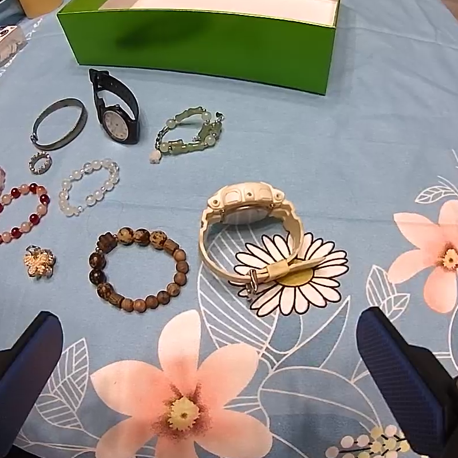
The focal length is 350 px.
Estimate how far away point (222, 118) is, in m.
0.29
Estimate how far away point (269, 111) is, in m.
0.29
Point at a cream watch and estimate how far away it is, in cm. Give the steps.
Position in the image: (250, 202)
Opposite edges: (221, 188), (275, 280)
Size in the image = √((275 − 221)² + (280 − 188)²) = 107 px
Real size ≈ 6.3 cm
Distance from the camera = focal length × real size / size in the image = 350 × 6.3 / 107 = 20.6 cm
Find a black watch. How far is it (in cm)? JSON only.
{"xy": [123, 129], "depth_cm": 28.0}
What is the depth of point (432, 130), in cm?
26.9
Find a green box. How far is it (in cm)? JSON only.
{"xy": [154, 11], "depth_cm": 27.0}
